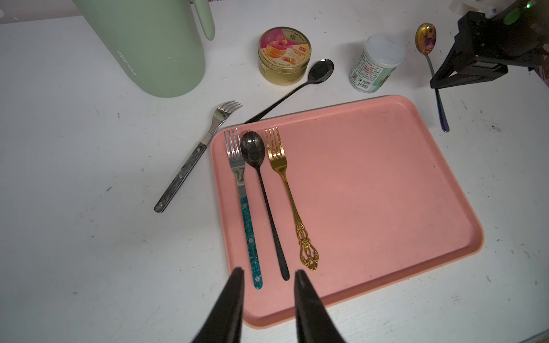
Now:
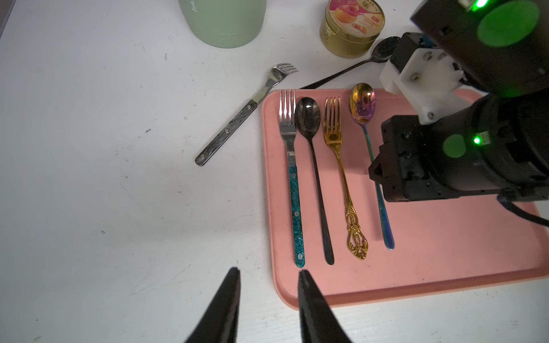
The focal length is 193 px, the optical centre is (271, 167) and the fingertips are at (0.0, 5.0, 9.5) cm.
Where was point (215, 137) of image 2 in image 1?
[170, 184]
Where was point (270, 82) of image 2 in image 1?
[216, 123]
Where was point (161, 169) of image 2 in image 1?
[124, 223]
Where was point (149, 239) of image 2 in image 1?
[120, 290]
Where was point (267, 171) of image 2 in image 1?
[220, 206]
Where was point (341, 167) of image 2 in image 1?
[288, 188]
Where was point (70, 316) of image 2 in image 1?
out of view
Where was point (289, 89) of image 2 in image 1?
[232, 128]
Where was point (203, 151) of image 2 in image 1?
[161, 199]
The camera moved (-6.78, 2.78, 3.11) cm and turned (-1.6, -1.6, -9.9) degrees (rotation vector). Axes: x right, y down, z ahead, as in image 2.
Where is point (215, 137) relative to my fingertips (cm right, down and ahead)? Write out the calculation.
Same point in image 1: (170, 184)
Lens distortion: small
With the camera's turn undone = (170, 184) rotated by (1.6, 1.6, 9.9) degrees = (176, 162)
Disparity in x = 176 − 215 = -39 px
Pixels from centre = 176 − 271 = -95 px
Depth = (focal length × move right − pixels from centre × move ahead) / disparity = (193 × (-6.78) − (-95) × 3.11) / (-39) = (-1308.54 − (-295.45)) / (-39) = -1013.09 / (-39) = 26.0 cm
Right of the camera ≈ -7.5 cm
Down from the camera ≈ -3.8 cm
Offset = (right, down, depth) − fingertips = (-7.5, -3.8, 26.0) − (0.0, 5.0, 9.5) = (-7.5, -8.8, 16.5) cm
Between the fingers? no
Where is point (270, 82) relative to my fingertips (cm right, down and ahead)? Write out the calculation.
Same point in image 1: (216, 123)
Lens distortion: small
With the camera's turn undone = (216, 123) rotated by (1.6, 1.6, 9.9) degrees = (230, 109)
Disparity in x = 230 − 270 = -40 px
Pixels from centre = 230 − 271 = -41 px
Depth = (focal length × move right − pixels from centre × move ahead) / disparity = (193 × (-6.78) − (-41) × 3.11) / (-40) = (-1308.54 − (-127.51)) / (-40) = -1181.03 / (-40) = 29.5 cm
Right of the camera ≈ -0.1 cm
Down from the camera ≈ -12.1 cm
Offset = (right, down, depth) − fingertips = (-0.1, -12.1, 29.5) − (0.0, 5.0, 9.5) = (-0.1, -17.1, 20.0) cm
Between the fingers? no
